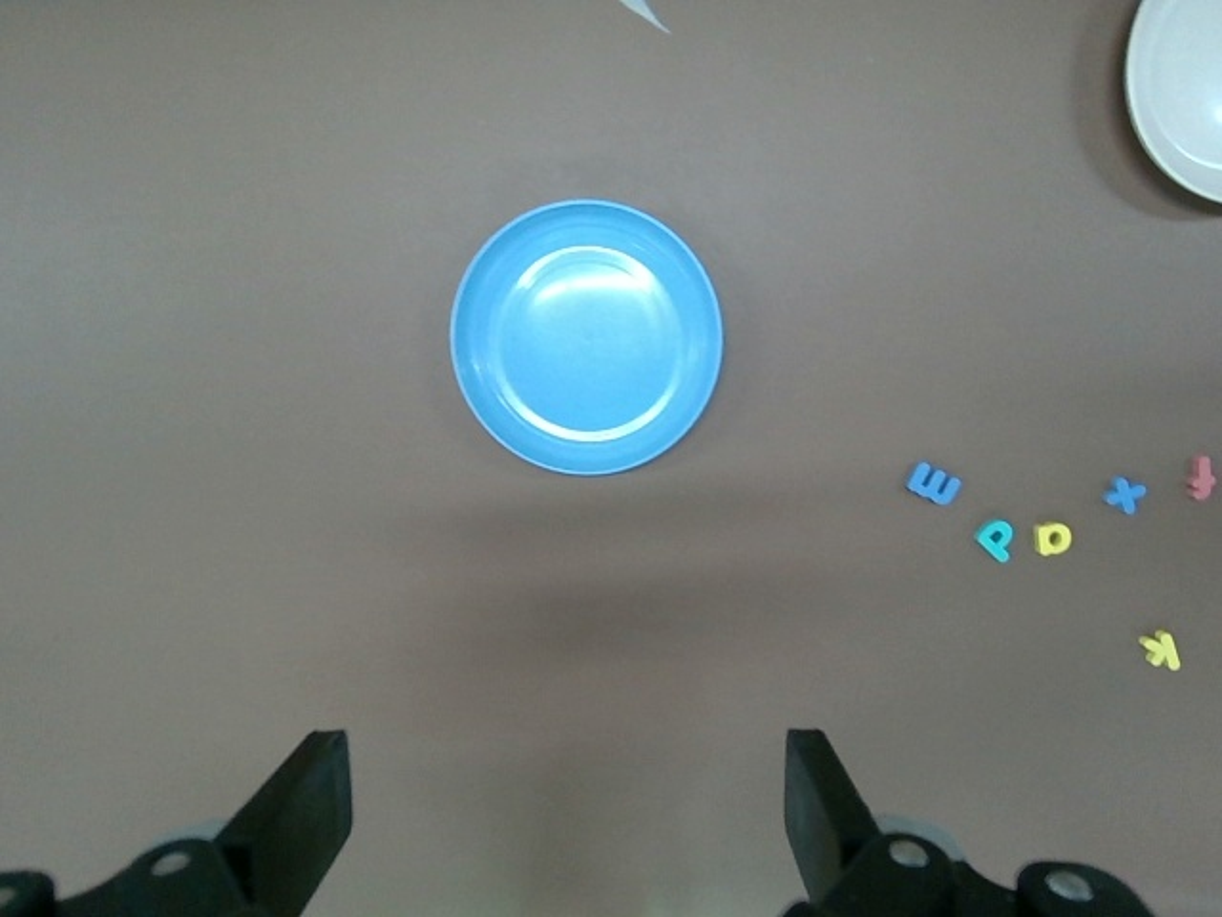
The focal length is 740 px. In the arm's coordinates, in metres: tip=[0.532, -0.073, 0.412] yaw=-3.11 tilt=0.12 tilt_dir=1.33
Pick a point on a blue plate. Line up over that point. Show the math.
Blue plate: at (587, 316)
Going straight down, the gripper lands at: (621, 438)
Offset right in the picture ≈ -0.024 m
Offset up in the picture ≈ 0.091 m
Picture right, in the arm's axes = (cos(yaw), sin(yaw)) = (cos(-3.11), sin(-3.11)) = (-1.000, -0.032)
Picture up, in the arm's axes = (-sin(yaw), cos(yaw)) = (0.032, -1.000)
Move = offset right · picture right + offset up · picture up = -0.024 · (-1.000, -0.032) + 0.091 · (0.032, -1.000) = (0.027, -0.090) m
Goal = tip + move = (0.532, -0.073) + (0.027, -0.090) = (0.559, -0.163) m
Distance to move = √(0.027² + (-0.090)²) = 0.094 m
Already lined up (within 0.02 m)? 0.094 ≥ 0.02, so no
